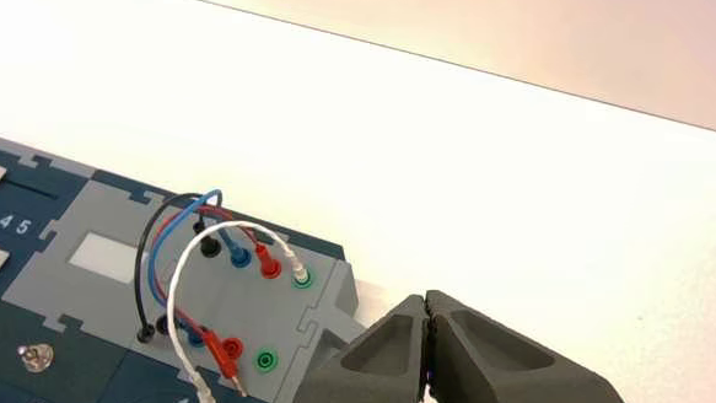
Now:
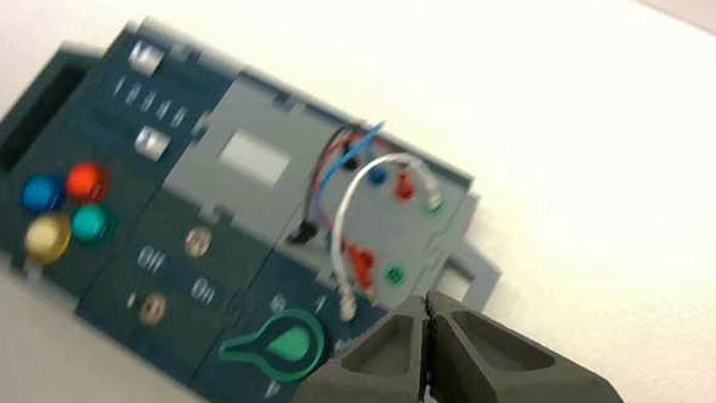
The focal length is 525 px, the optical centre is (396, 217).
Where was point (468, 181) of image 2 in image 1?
[338, 251]
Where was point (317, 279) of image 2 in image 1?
[179, 376]
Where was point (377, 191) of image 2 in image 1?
[241, 271]
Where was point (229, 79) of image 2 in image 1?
[83, 178]
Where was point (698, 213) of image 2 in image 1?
[587, 254]
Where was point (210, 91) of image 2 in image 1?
[61, 195]
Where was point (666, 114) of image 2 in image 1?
[539, 167]
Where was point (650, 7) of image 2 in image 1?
[508, 76]
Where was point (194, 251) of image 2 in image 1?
[34, 369]
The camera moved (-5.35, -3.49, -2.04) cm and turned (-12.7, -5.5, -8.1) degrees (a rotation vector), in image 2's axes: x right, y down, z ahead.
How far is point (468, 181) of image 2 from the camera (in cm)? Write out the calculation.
Same point in image 1: (338, 251)
Lens distortion: small
Corrected for the turn = (338, 251) rotated by (12.7, 5.5, 8.1) degrees = (392, 129)
Shift in x = 392 − 468 = -76 px
Pixels from centre = 392 − 396 = -4 px
Depth = (focal length × move right − pixels from centre × move ahead) ÷ shift = (525 × (-5.35) − (-4) × (-2.04)) ÷ (-76) = (-2808.75 − 8.16) ÷ (-76) = -2816.91 ÷ (-76) = 37.1 cm
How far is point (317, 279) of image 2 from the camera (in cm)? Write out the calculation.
Same point in image 1: (179, 376)
Lens distortion: small
Corrected for the turn = (179, 376) rotated by (12.7, 5.5, 8.1) degrees = (231, 226)
Shift in x = 231 − 317 = -86 px
Pixels from centre = 231 − 396 = -165 px
Depth = (focal length × move right − pixels from centre × move ahead) ÷ shift = (525 × (-5.35) − (-165) × (-2.04)) ÷ (-86) = (-2808.75 − 336.6) ÷ (-86) = -3145.35 ÷ (-86) = 36.6 cm
